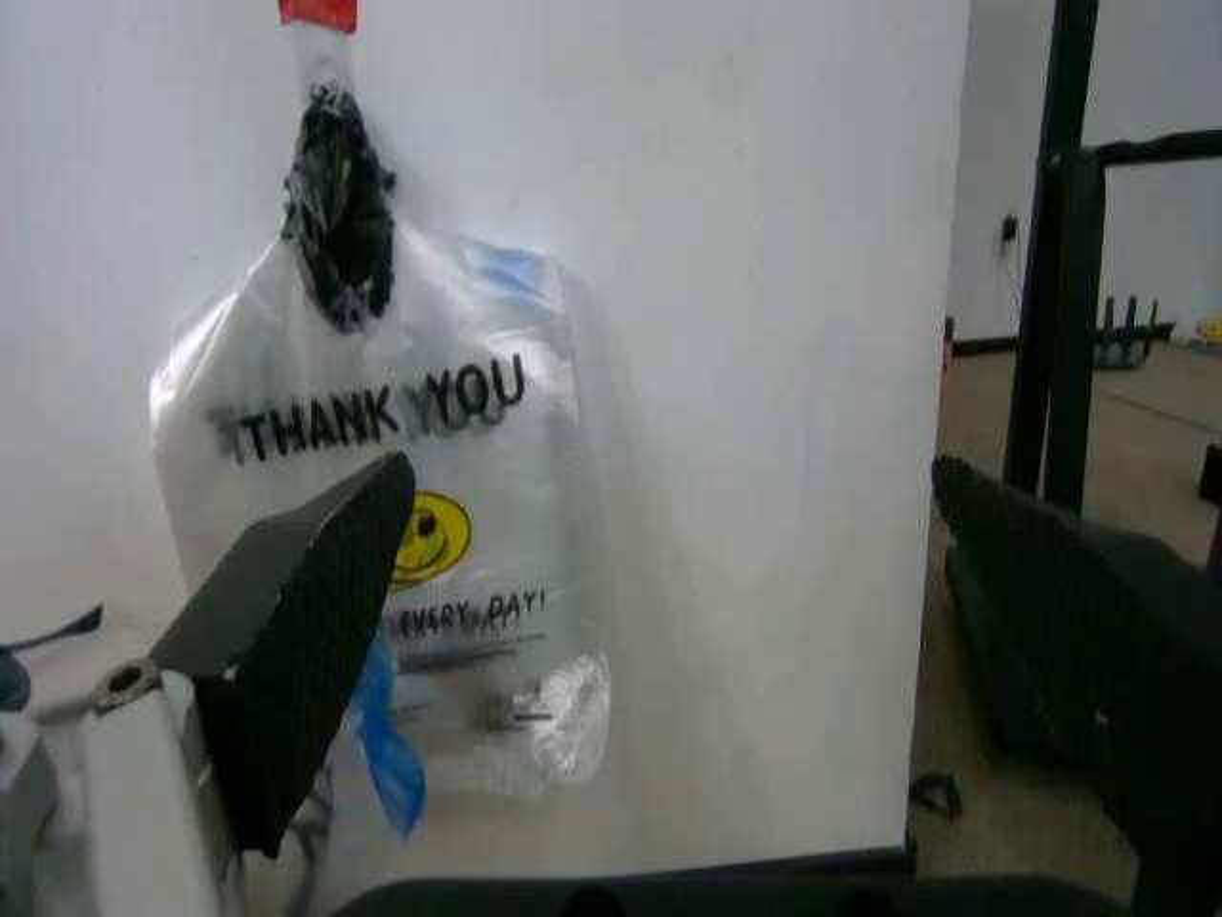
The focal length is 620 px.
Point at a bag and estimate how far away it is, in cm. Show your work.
Location: (375, 335)
Opposite edges: (154, 433), (576, 392)
Size in the image = sqrt((576 - 154)^2 + (433 - 392)^2) = 424 px
True size ≈ 34.0 cm
Depth = focal length * true size / size in the image = 620 * 34.0 / 424 = 49.7 cm
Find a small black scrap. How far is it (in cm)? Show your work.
Location: (337, 224)
Opposite edges: (287, 209), (388, 209)
Size in the image = 388 - 287 = 101 px
True size ≈ 8.1 cm
Depth = focal length * true size / size in the image = 620 * 8.1 / 101 = 49.7 cm
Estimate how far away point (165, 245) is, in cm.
49.9
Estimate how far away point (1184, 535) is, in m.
1.332
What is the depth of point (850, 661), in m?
0.614
